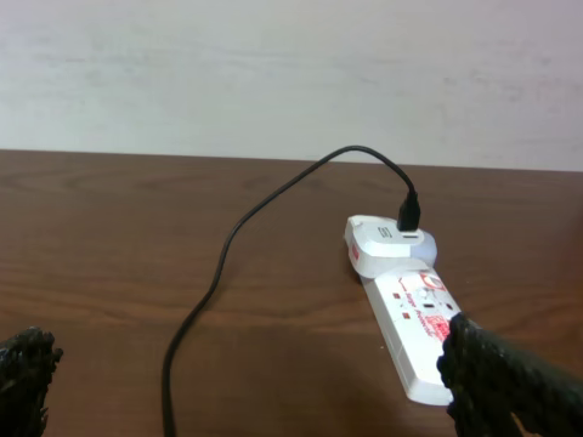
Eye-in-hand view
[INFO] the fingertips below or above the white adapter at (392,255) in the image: below
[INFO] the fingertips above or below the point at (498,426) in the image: above
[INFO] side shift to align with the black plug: 145 millimeters to the right
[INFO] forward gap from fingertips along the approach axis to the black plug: 235 millimeters
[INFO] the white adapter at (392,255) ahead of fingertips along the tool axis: 215 millimeters
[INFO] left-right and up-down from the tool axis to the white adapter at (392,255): 129 millimeters to the right, 95 millimeters down
